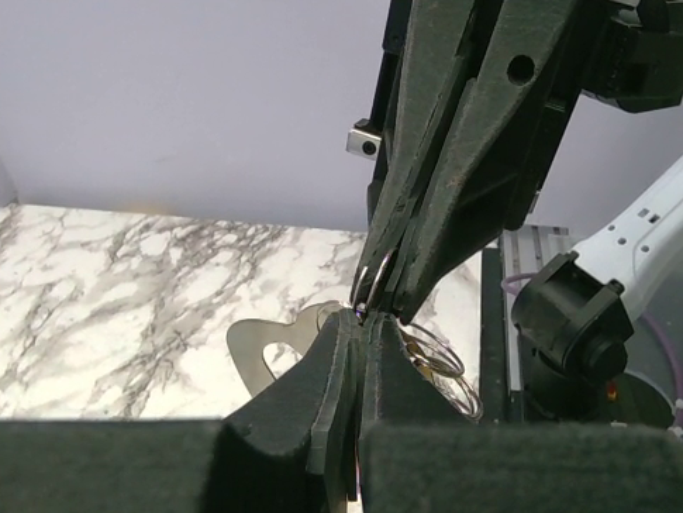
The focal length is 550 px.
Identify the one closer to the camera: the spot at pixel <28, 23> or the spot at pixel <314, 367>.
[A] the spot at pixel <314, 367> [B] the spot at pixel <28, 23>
A
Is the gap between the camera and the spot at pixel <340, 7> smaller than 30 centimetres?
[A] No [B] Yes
A
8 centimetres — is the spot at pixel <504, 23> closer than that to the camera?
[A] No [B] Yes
A
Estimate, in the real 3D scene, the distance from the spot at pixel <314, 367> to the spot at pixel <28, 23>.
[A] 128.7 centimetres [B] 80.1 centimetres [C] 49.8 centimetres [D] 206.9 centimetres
B
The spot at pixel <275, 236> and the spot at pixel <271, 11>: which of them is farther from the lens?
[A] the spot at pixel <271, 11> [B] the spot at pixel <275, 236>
B
